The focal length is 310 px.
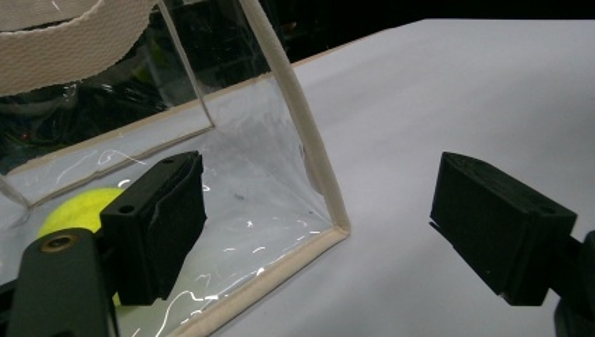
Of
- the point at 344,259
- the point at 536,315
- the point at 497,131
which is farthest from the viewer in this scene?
the point at 497,131

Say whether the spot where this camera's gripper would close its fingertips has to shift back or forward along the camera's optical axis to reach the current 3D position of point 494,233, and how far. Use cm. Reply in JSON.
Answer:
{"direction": "back", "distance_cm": 3.4}

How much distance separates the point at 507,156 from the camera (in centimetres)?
23.6

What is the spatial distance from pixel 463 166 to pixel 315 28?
42.94 inches

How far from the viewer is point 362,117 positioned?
332 millimetres

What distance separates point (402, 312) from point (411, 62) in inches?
15.87

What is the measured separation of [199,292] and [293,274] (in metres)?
0.057

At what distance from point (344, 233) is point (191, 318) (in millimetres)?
102

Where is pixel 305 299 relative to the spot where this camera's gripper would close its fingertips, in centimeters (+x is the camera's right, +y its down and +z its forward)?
(-0.6, 7.0, 5.4)

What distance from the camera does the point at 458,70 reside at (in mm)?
398

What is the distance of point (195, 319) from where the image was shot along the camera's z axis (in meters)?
0.163

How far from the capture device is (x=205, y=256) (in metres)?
0.203

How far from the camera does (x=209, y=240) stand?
21.5 cm

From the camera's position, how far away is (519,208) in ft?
0.228

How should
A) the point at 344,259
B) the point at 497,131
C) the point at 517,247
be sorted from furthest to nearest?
the point at 497,131
the point at 344,259
the point at 517,247

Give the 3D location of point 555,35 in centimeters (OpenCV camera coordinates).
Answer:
(38.2, -19.7, 44.9)

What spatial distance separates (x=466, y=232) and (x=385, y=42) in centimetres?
56.0

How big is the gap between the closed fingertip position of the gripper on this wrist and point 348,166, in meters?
0.154

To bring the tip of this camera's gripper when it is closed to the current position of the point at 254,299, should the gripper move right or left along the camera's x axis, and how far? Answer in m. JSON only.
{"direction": "left", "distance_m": 0.034}

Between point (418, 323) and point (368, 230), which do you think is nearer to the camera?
point (418, 323)

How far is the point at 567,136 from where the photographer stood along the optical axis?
0.801 ft

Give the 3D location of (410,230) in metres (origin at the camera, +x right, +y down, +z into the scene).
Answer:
(0.071, 0.039, 0.192)

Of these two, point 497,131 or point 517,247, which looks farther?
point 497,131

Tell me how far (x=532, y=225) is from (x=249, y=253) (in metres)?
0.162

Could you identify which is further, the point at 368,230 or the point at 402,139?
the point at 402,139

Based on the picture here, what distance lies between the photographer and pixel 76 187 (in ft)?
1.025

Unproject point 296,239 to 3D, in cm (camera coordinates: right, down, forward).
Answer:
(-0.1, 4.7, 20.2)
